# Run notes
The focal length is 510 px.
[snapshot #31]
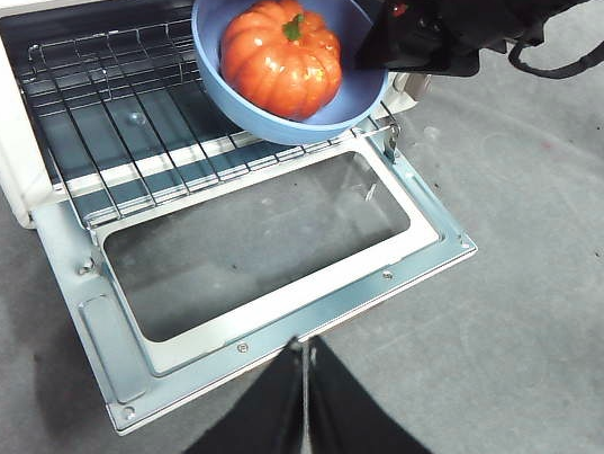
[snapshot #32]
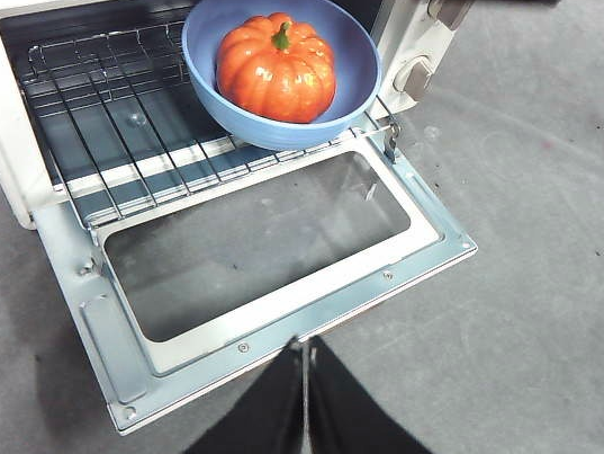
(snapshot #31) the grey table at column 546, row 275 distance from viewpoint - 46.6 cm.
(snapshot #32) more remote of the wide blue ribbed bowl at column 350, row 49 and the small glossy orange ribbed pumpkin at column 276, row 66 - The wide blue ribbed bowl.
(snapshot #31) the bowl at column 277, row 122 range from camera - 31.1 cm.
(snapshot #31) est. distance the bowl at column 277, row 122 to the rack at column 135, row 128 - 16.3 cm.
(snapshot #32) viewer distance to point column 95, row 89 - 41.2 cm.
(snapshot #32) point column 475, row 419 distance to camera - 38.0 cm.
